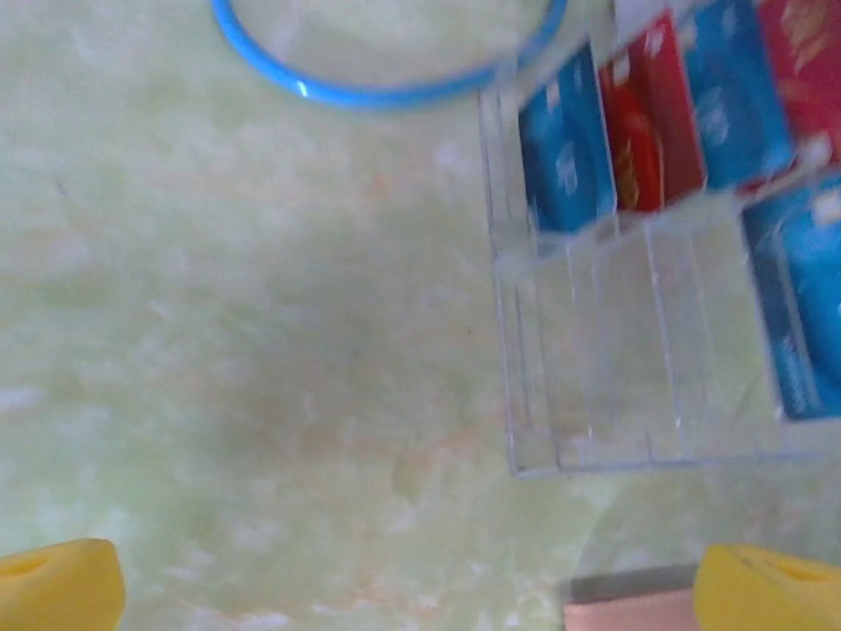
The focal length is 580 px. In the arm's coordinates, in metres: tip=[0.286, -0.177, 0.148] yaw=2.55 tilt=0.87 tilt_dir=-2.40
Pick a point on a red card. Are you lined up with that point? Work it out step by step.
Red card: at (644, 84)
Where the gripper would land, going straight down: (313, 541)
Error right in the image: about 0.122 m
Error up in the image: about 0.187 m
Image right, in the arm's axes = (cos(yaw), sin(yaw)) = (cos(2.55), sin(2.55)) = (-0.830, 0.558)
Image up, in the arm's axes = (-sin(yaw), cos(yaw)) = (-0.558, -0.830)
Move = error right * image right + error up * image up = 0.122 * (-0.830, 0.558) + 0.187 * (-0.558, -0.830) = (-0.206, -0.087) m
Goal = tip + move = (0.286, -0.177) + (-0.206, -0.087) = (0.080, -0.264) m
Length of the move = sqrt((-0.206)^2 + (-0.087)^2) = 0.224 m
Lined up (within 0.02 m)? 0.224 >= 0.02, so no
